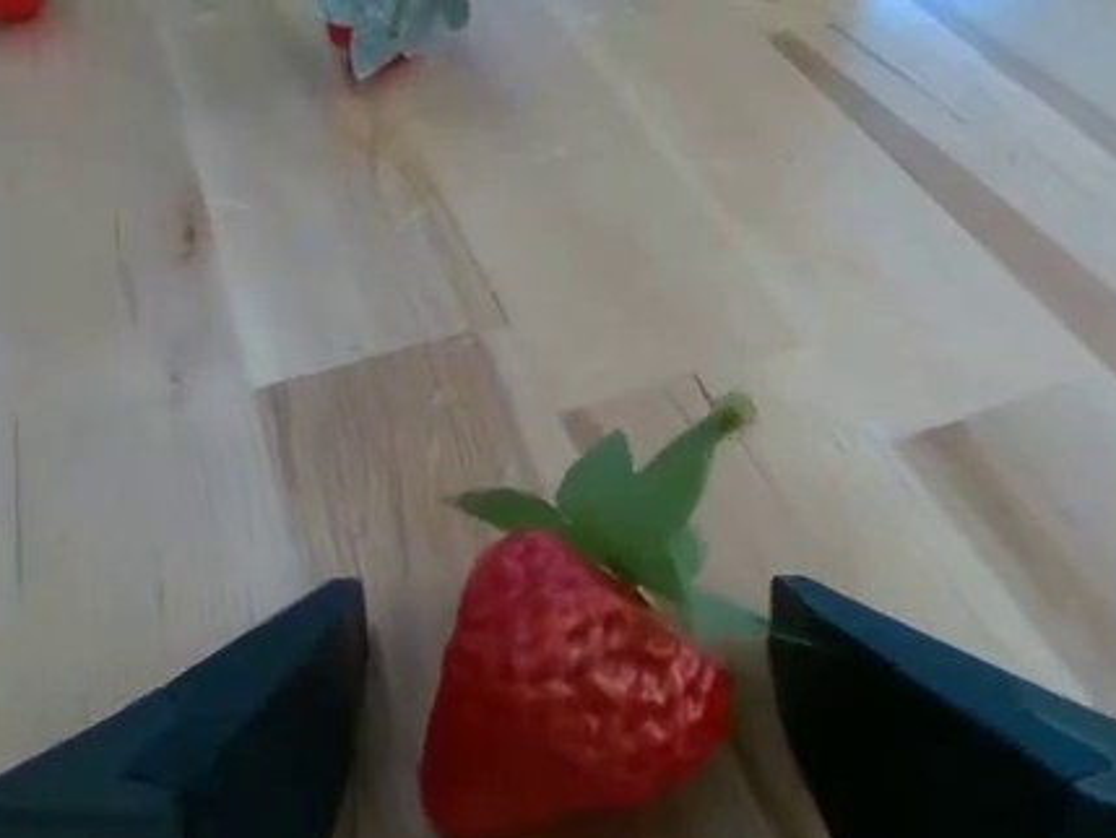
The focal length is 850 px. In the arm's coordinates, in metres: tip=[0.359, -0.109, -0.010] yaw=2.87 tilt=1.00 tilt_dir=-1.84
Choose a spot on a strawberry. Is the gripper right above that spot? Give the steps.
Strawberry: at (573, 683)
Spot straight below the gripper: (576, 614)
Offset right in the picture ≈ -0.003 m
Offset up in the picture ≈ -0.019 m
Picture right, in the arm's axes = (cos(yaw), sin(yaw)) = (cos(2.87), sin(2.87)) = (-0.963, 0.268)
Picture up, in the arm's axes = (-sin(yaw), cos(yaw)) = (-0.268, -0.963)
Move = offset right · picture right + offset up · picture up = -0.003 · (-0.963, 0.268) + (-0.019) · (-0.268, -0.963) = (0.008, 0.017) m
Goal = tip + move = (0.359, -0.109) + (0.008, 0.017) = (0.367, -0.092) m
Length of the move = √(0.008² + 0.017²) = 0.019 m
Lined up (within 0.02 m)? 0.019 < 0.02, so yes
